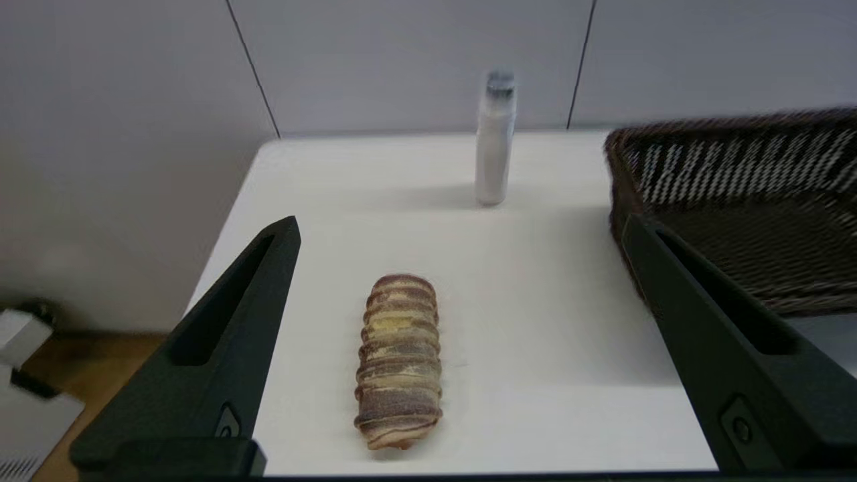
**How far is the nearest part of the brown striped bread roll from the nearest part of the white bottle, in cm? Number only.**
14.6

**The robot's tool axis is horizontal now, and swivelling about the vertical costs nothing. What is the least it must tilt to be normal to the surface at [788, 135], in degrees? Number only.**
3

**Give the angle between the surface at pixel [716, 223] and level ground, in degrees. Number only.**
1

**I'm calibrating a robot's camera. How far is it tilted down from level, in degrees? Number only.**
49

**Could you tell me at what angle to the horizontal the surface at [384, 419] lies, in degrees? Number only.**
27

